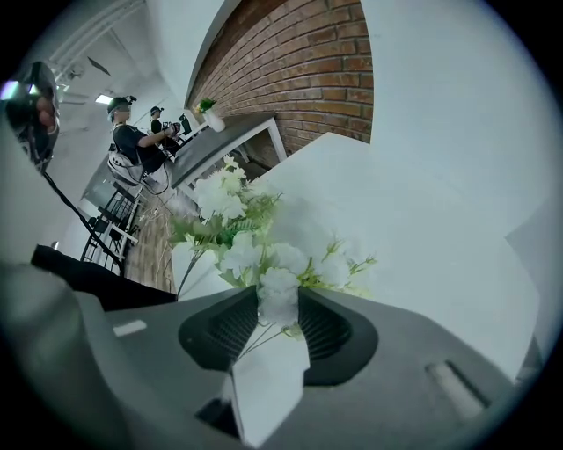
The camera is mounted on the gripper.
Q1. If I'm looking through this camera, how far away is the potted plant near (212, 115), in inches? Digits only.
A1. 31.3

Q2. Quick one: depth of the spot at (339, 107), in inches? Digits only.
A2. 15.6

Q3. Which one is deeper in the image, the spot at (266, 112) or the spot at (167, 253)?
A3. spot at (167, 253)

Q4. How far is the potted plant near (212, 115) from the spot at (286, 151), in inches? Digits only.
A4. 25.3

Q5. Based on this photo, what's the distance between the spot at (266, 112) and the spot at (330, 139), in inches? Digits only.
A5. 26.8

